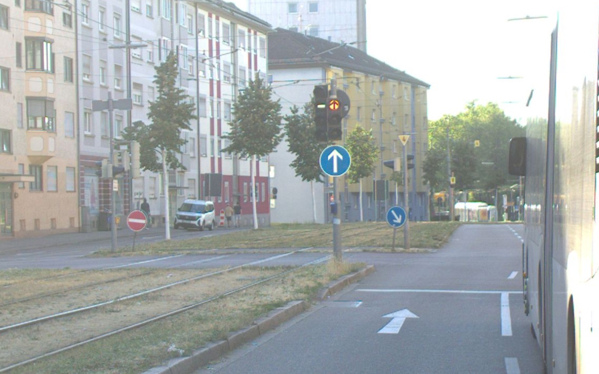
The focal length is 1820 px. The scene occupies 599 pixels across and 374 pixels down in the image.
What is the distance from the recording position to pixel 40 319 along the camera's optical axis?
946 inches

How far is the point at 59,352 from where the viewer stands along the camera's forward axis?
719 inches

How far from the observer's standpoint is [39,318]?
24.2m

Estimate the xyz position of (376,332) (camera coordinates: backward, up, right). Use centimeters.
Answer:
(-2145, -170, 91)

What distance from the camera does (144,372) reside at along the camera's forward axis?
47.5 feet

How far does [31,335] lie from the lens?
20482 mm

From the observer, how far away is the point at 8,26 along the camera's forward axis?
79354 millimetres

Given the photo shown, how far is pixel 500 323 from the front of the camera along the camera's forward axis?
2347cm

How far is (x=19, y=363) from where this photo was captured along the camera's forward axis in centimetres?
1681

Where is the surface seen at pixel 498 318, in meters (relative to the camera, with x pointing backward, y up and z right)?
(-24.48, -1.75, 2.68)

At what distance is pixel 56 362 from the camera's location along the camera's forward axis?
54.2ft

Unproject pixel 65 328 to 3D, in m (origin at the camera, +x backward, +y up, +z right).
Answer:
(-21.74, -1.69, -2.81)
